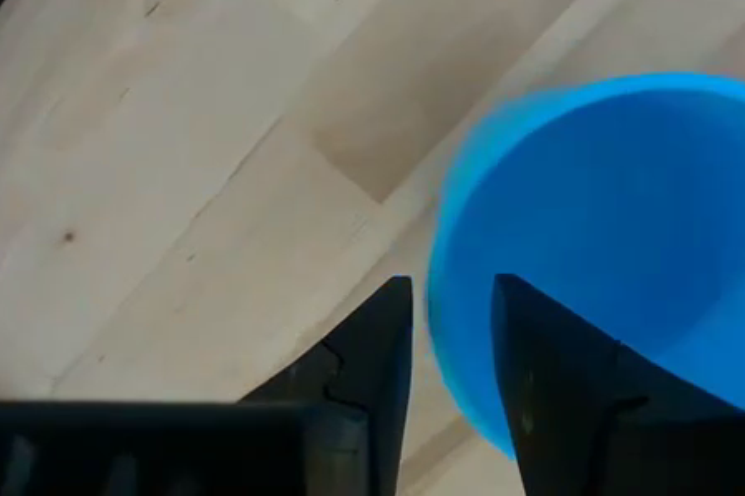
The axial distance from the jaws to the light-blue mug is 7 centimetres.
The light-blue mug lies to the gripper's right.
